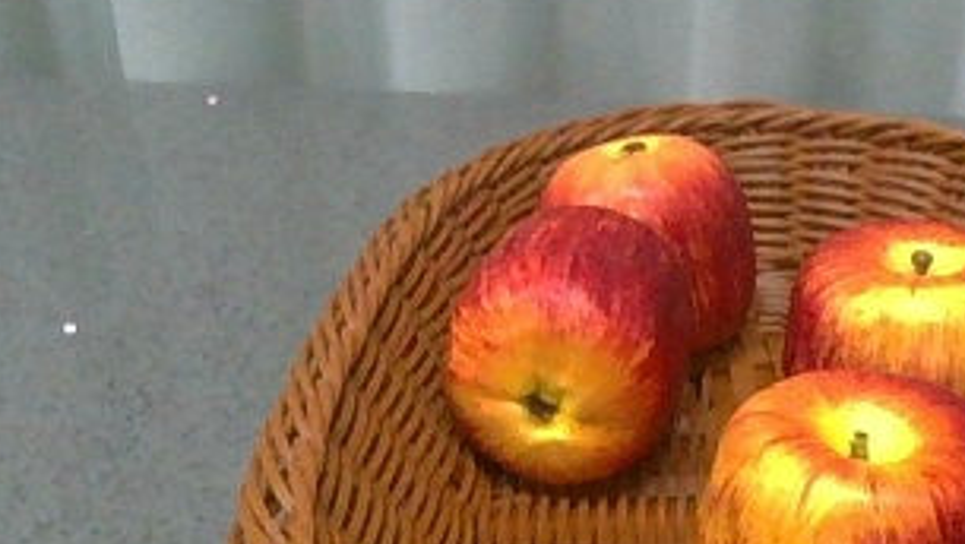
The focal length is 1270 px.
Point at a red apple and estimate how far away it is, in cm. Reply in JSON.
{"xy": [564, 365], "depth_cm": 32.0}
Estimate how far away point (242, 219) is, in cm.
53.4
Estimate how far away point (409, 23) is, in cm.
68.3
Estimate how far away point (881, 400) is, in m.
0.272
